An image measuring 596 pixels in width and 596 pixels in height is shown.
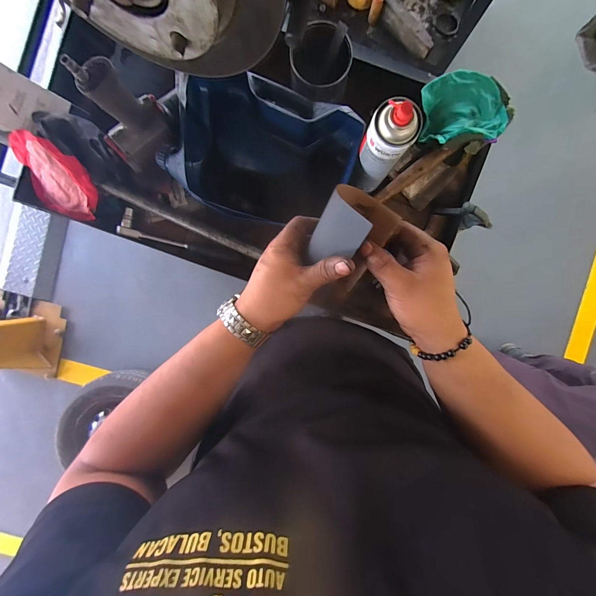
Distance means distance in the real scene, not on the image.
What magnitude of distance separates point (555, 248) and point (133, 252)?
2106mm

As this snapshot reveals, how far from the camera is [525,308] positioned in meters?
1.61

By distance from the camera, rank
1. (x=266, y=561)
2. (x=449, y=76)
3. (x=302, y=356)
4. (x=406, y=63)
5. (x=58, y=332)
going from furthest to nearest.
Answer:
(x=58, y=332)
(x=406, y=63)
(x=449, y=76)
(x=302, y=356)
(x=266, y=561)

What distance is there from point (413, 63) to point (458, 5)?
0.957ft

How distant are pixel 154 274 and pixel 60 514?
1226mm

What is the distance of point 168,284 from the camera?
52.91 inches

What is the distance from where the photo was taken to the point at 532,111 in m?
1.46

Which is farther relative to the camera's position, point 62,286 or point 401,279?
point 62,286

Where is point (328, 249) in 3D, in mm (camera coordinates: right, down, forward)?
(30, -47, 277)

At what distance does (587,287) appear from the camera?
1.34 meters

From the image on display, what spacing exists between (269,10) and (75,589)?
40.5 cm

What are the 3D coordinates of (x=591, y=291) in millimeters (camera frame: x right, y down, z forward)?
(1379, -29, 1334)

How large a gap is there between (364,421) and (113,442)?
0.25m

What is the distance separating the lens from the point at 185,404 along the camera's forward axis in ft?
0.95

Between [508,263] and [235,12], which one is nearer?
[235,12]

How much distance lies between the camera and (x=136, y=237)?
0.54 metres

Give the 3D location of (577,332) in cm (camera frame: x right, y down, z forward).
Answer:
(131.3, 16.2, 133.4)

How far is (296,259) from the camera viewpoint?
0.30 m

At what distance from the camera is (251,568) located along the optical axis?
14.9 centimetres

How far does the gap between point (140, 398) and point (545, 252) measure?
1.97m

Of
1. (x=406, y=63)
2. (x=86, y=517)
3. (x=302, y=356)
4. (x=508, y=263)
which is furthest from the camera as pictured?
(x=508, y=263)

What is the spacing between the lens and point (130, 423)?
11.29 inches
